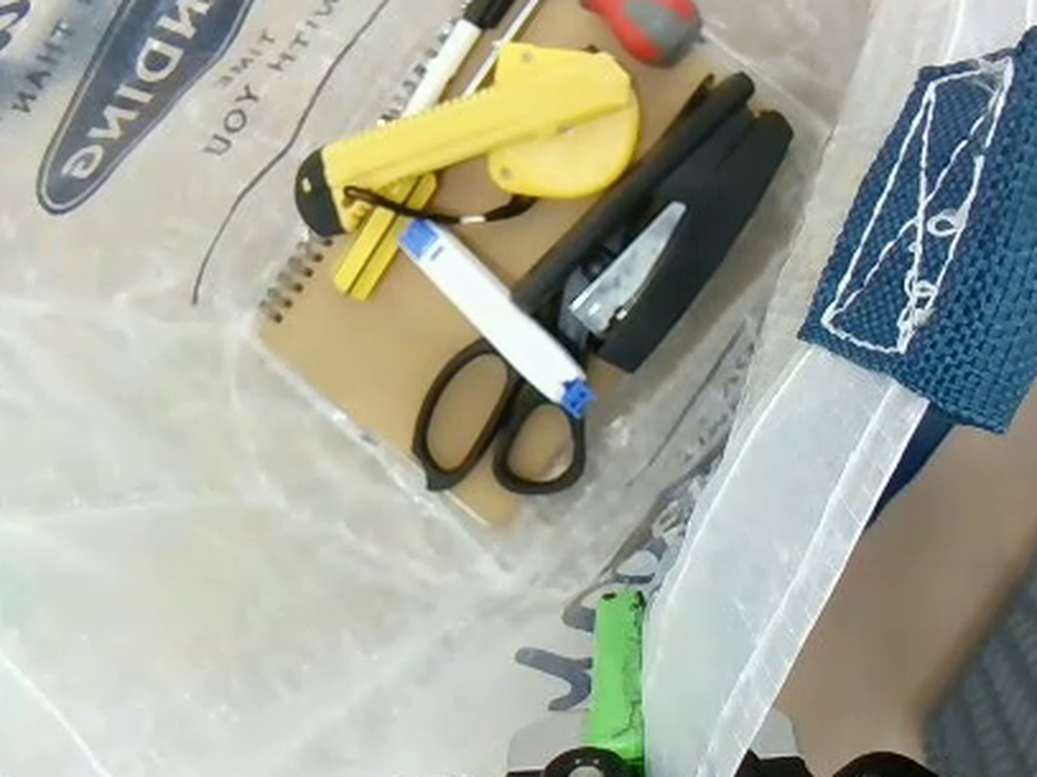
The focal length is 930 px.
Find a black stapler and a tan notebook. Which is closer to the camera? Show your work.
Black stapler: pixel (663, 235), depth ≈ 24.1 cm
Tan notebook: pixel (383, 324), depth ≈ 28.2 cm
Compare the depths: 24.1 < 28.2
Answer: black stapler
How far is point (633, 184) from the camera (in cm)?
23.9
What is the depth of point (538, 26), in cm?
26.5
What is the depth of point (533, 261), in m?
0.27
